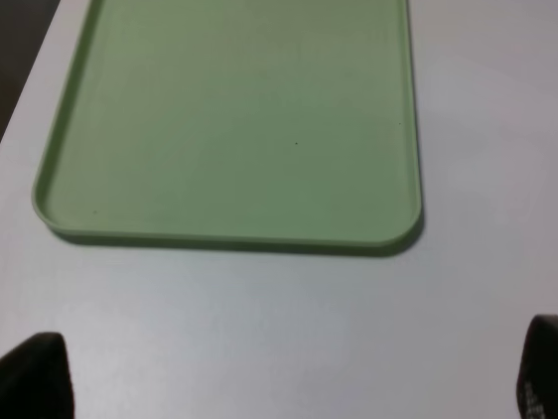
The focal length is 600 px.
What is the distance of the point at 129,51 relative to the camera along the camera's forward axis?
0.481m

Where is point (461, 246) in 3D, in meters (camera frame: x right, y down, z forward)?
(0.117, 0.024, 0.391)

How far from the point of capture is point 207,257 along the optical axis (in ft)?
1.263

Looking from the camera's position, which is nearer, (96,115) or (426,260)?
(426,260)

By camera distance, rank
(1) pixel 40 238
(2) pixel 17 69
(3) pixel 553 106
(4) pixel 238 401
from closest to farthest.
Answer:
(4) pixel 238 401
(1) pixel 40 238
(3) pixel 553 106
(2) pixel 17 69

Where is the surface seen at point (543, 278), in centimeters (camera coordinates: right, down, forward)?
(16.4, 4.3, 38.1)

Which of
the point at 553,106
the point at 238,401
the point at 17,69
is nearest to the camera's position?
the point at 238,401

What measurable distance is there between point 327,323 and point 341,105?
0.563 feet

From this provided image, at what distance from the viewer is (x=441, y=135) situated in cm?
43.9

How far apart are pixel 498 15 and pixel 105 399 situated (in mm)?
418

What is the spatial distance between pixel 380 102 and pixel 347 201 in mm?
92

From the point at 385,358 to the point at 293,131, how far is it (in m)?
0.175

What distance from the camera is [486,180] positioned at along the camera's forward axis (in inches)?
16.49

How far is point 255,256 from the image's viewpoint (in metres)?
0.385

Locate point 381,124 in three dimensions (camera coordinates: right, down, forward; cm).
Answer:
(7.5, -6.2, 44.2)

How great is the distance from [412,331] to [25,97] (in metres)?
0.326

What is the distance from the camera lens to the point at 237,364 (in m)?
0.348

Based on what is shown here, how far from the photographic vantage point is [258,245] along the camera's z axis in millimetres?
388

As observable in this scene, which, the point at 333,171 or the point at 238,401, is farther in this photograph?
the point at 333,171

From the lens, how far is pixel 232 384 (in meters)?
0.342

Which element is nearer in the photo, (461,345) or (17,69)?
(461,345)

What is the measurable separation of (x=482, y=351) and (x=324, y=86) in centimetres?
22.2

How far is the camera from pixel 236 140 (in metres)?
0.434
